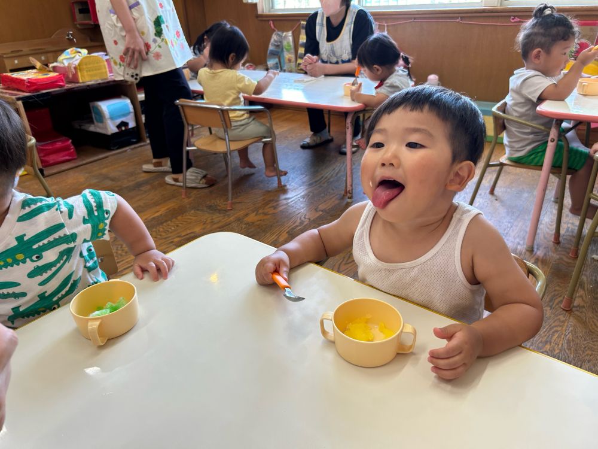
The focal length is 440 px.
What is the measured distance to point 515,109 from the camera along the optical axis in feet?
7.64

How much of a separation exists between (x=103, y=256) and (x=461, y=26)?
13.1 ft

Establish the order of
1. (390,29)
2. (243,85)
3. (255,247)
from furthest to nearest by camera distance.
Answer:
1. (390,29)
2. (243,85)
3. (255,247)

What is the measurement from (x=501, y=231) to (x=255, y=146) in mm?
2359

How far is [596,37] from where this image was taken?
11.0 ft

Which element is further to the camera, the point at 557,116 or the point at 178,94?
the point at 178,94

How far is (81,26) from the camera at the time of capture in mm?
4664

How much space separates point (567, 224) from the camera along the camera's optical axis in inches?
100.0

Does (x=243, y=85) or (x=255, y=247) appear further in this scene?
(x=243, y=85)

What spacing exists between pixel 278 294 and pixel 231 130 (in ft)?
7.62

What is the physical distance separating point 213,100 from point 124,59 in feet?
2.07

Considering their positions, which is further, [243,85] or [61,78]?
[61,78]

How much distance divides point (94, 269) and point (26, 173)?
9.89 ft

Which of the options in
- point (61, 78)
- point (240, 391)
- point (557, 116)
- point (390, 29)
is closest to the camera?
point (240, 391)

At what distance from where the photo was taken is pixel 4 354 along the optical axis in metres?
0.50

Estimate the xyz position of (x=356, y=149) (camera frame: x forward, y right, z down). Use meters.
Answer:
(3.87, 0.50, -0.66)

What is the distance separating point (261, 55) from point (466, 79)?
258 centimetres

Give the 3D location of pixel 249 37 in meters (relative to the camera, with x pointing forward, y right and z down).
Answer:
(5.54, -0.62, -2.35)

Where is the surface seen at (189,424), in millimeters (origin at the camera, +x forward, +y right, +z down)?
(576, -143, 262)

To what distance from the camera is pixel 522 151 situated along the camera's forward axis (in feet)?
7.69

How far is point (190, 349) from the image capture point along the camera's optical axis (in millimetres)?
699

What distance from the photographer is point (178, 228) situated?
2.69 m

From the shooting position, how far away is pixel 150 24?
2879 millimetres
